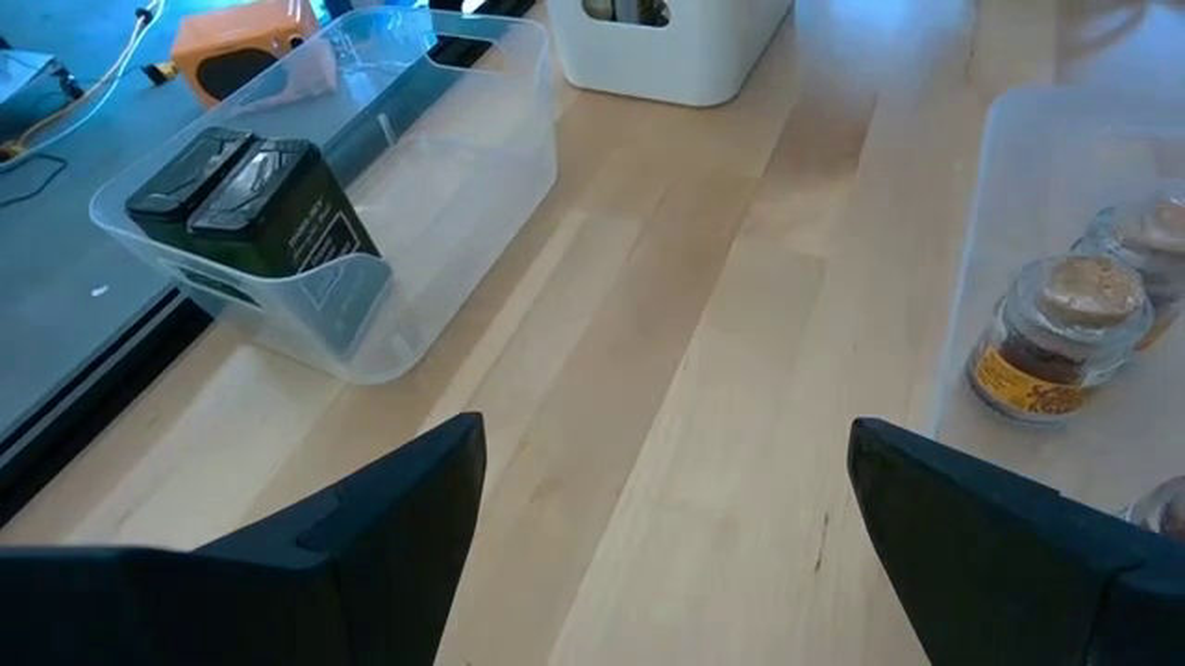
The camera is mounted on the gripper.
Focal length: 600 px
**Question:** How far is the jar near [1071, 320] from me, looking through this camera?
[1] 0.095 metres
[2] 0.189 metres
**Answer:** 2

